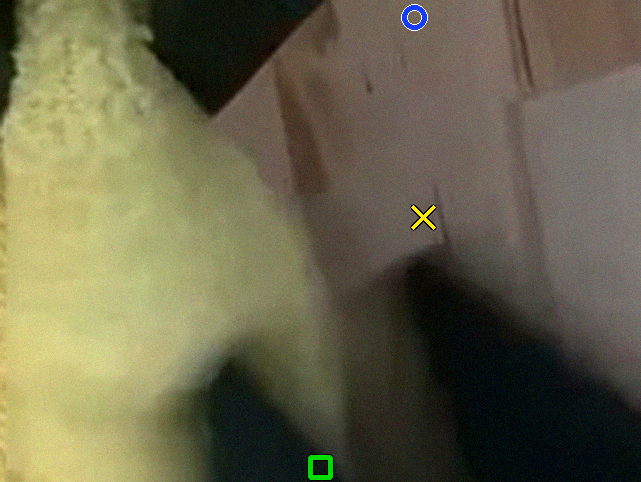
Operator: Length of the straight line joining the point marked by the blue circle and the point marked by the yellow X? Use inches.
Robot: 1.2 inches
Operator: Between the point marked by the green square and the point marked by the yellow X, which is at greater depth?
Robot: The point marked by the yellow X
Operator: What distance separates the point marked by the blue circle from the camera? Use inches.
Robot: 6.1 inches
